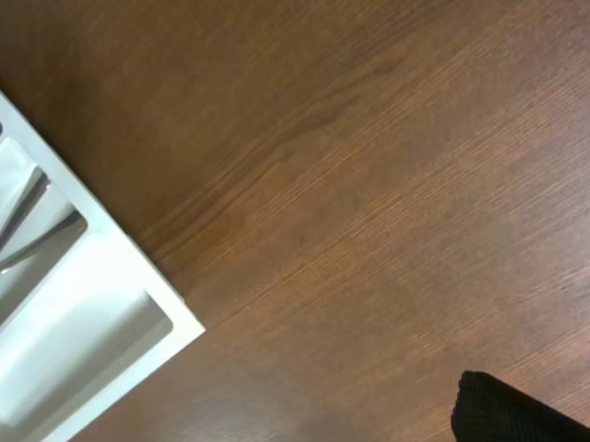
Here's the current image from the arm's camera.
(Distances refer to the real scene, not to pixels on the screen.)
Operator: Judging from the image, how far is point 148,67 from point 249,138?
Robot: Approx. 9.8 cm
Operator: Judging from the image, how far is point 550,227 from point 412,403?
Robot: Approx. 16.6 cm
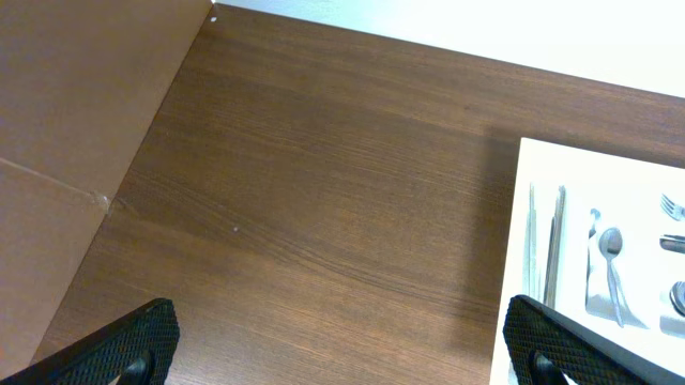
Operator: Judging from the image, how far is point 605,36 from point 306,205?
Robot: Approx. 48.7 cm
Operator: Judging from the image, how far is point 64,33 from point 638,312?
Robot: Approx. 77.0 cm
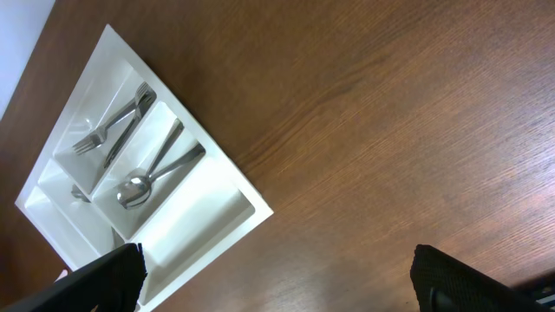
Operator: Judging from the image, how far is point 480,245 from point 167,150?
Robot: Approx. 45.3 cm
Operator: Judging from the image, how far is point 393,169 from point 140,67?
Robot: Approx. 35.4 cm
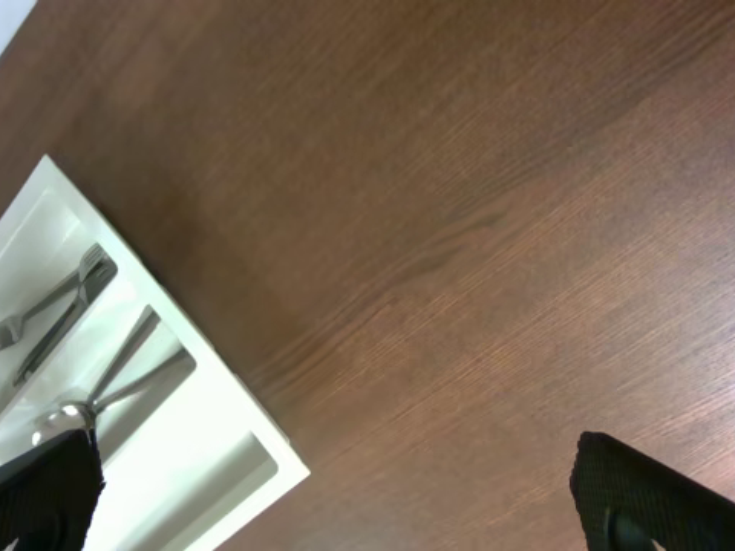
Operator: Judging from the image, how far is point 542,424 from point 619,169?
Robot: Approx. 18.8 cm
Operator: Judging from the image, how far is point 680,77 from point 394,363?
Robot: Approx. 27.4 cm
